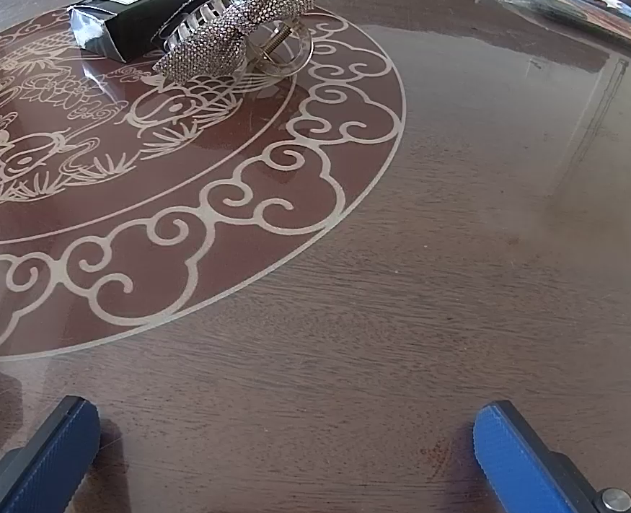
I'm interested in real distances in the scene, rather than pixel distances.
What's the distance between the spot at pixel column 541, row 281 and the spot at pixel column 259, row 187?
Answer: Just about 11.0 cm.
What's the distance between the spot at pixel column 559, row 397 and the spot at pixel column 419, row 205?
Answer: Just about 8.6 cm.
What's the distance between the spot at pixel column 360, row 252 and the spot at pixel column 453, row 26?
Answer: Just about 23.0 cm.
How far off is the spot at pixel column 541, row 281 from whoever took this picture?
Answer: Depth: 14.6 cm.
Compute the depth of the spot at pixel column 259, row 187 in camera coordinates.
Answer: It's about 16.4 cm away.
